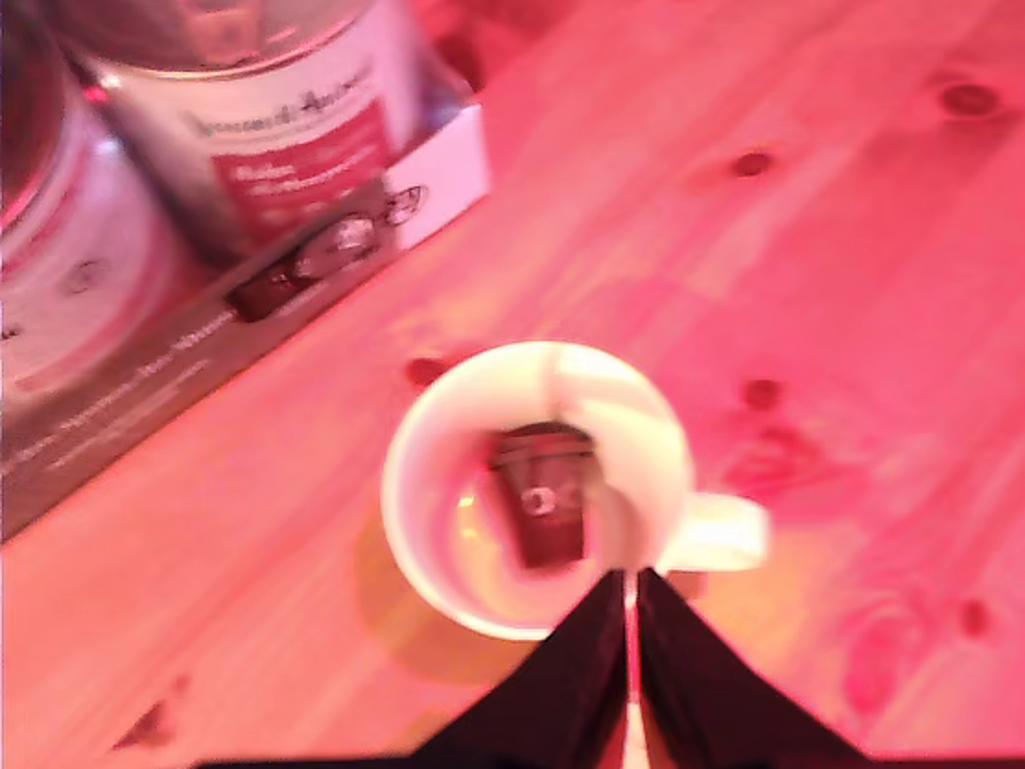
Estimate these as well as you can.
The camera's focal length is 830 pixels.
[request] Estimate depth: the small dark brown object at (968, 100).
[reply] approx. 380 mm
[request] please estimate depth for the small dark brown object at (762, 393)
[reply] approx. 324 mm
